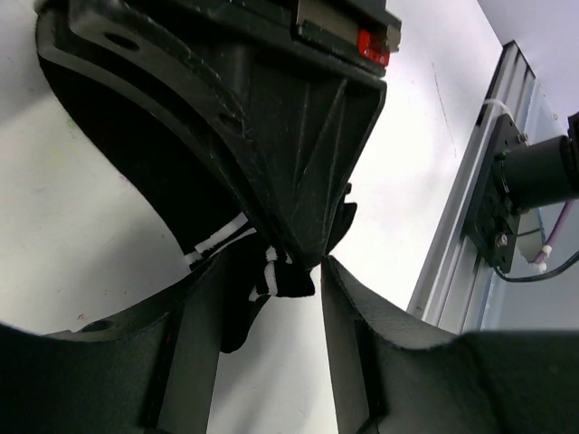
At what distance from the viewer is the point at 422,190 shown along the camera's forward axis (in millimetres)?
294

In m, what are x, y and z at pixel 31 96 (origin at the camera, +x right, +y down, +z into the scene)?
(-0.103, -0.049, 0.140)

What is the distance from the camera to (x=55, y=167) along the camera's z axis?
14.0cm

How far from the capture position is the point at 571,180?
0.31m

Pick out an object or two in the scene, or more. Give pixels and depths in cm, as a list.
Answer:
- aluminium rail [459,205]: 32.3 cm
- cuff [271,277]: 14.2 cm

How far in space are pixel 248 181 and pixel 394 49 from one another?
2.75 inches

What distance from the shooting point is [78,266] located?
13.7 centimetres

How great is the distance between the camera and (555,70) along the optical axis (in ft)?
1.72

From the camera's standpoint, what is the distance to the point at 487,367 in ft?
0.10

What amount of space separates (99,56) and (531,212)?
0.46 meters

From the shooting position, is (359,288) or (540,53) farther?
(540,53)

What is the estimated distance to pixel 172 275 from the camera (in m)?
0.16

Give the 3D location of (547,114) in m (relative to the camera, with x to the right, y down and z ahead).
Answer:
(0.403, -0.163, 0.543)

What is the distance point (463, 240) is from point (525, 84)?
356 mm

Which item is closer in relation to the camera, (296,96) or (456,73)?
(296,96)

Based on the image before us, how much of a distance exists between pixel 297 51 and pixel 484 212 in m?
0.29

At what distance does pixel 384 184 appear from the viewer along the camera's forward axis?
0.27 meters

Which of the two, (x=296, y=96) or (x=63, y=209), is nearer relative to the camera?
(x=296, y=96)
